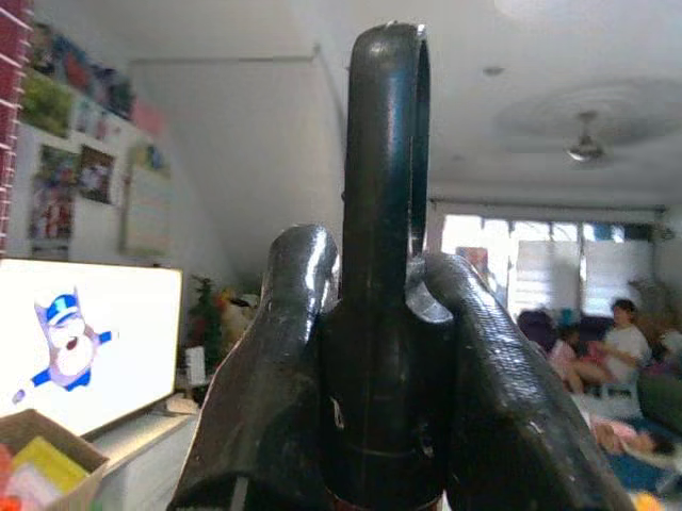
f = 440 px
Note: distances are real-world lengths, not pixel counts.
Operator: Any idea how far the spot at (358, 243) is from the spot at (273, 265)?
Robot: 29 mm
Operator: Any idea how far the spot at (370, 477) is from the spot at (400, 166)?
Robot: 48 mm
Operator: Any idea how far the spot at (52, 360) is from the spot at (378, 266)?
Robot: 1461 mm
